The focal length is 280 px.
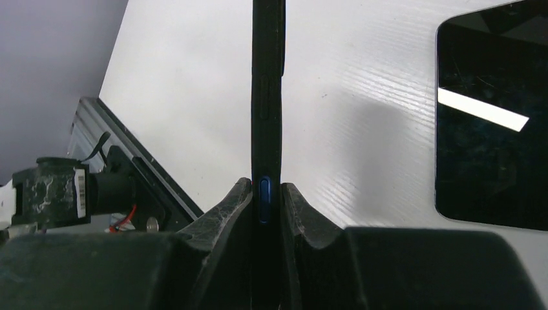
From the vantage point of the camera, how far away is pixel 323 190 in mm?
259

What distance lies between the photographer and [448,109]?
19.8cm

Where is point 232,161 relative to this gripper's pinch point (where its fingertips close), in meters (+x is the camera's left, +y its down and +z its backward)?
(0.044, -0.010, -0.180)

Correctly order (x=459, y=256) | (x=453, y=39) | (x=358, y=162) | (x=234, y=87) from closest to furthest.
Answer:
(x=459, y=256) < (x=453, y=39) < (x=358, y=162) < (x=234, y=87)

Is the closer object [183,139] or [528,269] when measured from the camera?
[528,269]

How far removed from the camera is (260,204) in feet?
0.37

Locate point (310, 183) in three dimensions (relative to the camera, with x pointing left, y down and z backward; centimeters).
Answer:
(-3.7, 2.9, -26.7)

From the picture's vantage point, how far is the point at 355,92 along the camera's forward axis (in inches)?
9.71

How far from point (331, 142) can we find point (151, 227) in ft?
0.97

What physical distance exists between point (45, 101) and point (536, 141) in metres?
0.72

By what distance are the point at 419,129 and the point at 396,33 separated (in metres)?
0.08

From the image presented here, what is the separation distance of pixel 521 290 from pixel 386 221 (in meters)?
0.21

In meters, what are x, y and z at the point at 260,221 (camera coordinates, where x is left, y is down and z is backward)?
(0.005, 0.027, -0.114)

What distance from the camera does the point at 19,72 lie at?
49.6 cm

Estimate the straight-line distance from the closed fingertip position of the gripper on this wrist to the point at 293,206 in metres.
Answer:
0.05

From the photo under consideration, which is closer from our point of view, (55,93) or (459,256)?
(459,256)

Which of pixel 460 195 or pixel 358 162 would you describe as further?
pixel 358 162

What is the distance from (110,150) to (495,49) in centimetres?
53.6

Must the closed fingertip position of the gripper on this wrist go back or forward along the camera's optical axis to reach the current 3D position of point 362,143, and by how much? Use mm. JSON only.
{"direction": "forward", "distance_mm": 91}

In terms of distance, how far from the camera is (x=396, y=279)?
0.03m

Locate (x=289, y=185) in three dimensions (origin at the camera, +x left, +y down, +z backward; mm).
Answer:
(-9, 15, -134)

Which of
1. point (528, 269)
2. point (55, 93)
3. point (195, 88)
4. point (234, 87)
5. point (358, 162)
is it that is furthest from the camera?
point (55, 93)

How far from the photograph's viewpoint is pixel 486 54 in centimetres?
18.6

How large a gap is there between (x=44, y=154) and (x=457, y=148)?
0.73 meters

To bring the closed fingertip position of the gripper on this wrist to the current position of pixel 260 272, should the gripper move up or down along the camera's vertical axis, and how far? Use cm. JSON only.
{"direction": "down", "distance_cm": 3.0}

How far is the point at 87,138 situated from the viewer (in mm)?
565

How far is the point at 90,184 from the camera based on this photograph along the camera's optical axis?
1.231 feet
